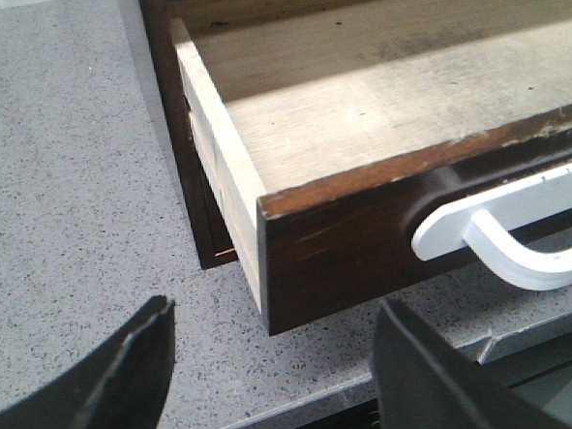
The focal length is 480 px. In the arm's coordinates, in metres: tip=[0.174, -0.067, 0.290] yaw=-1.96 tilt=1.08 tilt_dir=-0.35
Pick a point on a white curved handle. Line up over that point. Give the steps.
White curved handle: pixel (523, 267)
Spot straight below the gripper: below the picture
Gap right in the picture ≈ 0.081 m
Gap up in the picture ≈ 0.037 m
Picture right, in the arm's axes = (cos(yaw), sin(yaw)) = (cos(-1.96), sin(-1.96)) = (-0.379, -0.925)
Picture up, in the arm's axes = (-sin(yaw), cos(yaw)) = (0.925, -0.379)
Move = gap right × picture right + gap up × picture up = 0.081 × (-0.379, -0.925) + 0.037 × (0.925, -0.379) = (0.004, -0.089) m
New position = tip + move = (0.174, -0.067) + (0.004, -0.089) = (0.178, -0.156) m
Length of the move = √(0.004² + (-0.089)²) = 0.089 m
Lined up before moving (within 0.02 m)? 0.089 ≥ 0.02, so no
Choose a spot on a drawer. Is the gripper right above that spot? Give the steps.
Drawer: pixel (340, 110)
Spot straight below the gripper: below the picture
Gap right in the picture ≈ 0.034 m
Gap up in the picture ≈ 0.172 m
Picture right, in the arm's axes = (cos(yaw), sin(yaw)) = (cos(-1.96), sin(-1.96)) = (-0.379, -0.925)
Picture up, in the arm's axes = (-sin(yaw), cos(yaw)) = (0.925, -0.379)
Move = gap right × picture right + gap up × picture up = 0.034 × (-0.379, -0.925) + 0.172 × (0.925, -0.379) = (0.146, -0.097) m
New position = tip + move = (0.174, -0.067) + (0.146, -0.097) = (0.320, -0.164) m
Length of the move = √(0.146² + (-0.097)²) = 0.175 m
Lined up (within 0.02 m)? 0.175 ≥ 0.02, so no
